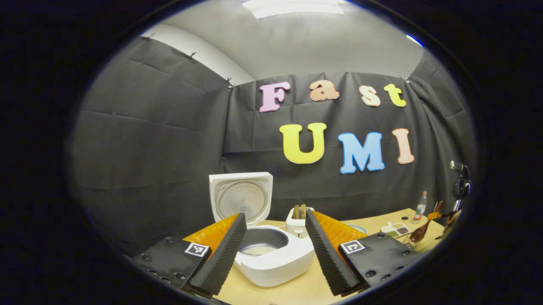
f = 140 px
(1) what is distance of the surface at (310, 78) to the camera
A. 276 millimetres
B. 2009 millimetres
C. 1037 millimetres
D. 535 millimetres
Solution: C
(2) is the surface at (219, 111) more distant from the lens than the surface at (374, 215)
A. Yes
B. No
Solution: A
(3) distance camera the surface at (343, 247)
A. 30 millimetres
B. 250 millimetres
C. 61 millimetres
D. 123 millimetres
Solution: C
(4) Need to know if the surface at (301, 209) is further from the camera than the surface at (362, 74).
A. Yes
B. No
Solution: B
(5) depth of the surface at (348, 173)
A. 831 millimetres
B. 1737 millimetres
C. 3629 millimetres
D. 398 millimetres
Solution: A
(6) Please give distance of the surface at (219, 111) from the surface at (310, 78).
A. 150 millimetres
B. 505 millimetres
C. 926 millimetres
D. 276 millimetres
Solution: C
